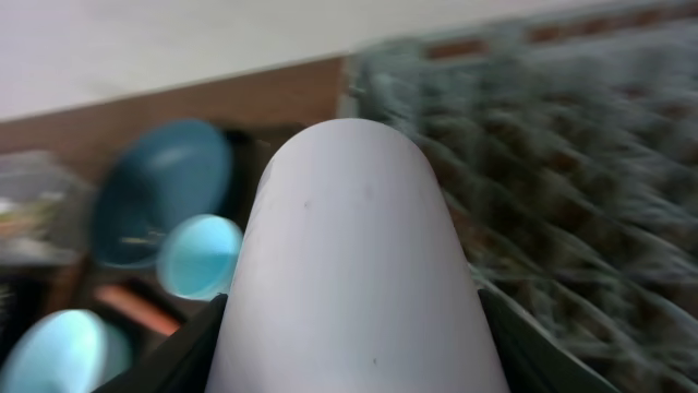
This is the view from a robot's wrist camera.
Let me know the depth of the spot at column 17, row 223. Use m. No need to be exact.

Its depth is about 0.47m.

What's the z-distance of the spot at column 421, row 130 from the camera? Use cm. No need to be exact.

Maybe 39cm.

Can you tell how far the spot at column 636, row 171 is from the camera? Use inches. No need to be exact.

Maybe 12in.

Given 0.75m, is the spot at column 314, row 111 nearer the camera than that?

yes

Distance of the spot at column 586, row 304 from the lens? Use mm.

It's roughly 270mm from the lens.

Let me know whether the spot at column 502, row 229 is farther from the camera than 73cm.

no

